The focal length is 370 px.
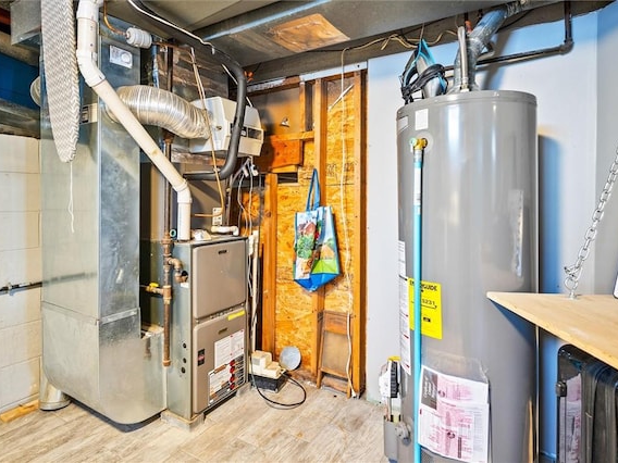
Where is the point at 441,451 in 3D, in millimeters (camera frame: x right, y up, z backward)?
(512, -855, -1438)

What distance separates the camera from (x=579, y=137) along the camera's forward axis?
6.06 ft

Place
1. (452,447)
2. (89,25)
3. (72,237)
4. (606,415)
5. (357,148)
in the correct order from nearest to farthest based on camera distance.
(606,415)
(452,447)
(89,25)
(72,237)
(357,148)

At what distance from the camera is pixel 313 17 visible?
189 cm

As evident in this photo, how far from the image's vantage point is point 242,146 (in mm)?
2421

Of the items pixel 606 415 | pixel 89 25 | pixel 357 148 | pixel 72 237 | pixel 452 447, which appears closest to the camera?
pixel 606 415

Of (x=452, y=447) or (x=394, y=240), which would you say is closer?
(x=452, y=447)

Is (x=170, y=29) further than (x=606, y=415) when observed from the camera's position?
Yes

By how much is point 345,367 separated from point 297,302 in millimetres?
580

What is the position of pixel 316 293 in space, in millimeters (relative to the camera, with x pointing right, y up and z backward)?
(49, -447, -2625)

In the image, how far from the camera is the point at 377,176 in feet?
7.79

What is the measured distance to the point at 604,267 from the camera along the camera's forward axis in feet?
5.53

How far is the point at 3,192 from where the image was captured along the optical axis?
7.09ft

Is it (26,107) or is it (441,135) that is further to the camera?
(26,107)

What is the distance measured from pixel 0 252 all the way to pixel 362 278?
226cm

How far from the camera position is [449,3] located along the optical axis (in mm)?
1756

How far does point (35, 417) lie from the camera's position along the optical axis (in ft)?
7.13

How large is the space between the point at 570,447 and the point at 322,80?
2.39 metres

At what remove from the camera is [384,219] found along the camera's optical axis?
7.74 ft

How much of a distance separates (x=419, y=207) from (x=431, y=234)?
0.39 feet

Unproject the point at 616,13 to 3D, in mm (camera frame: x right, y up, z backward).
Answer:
(1354, 961, -1655)

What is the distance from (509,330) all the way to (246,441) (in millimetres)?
1487

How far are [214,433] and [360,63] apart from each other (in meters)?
2.46
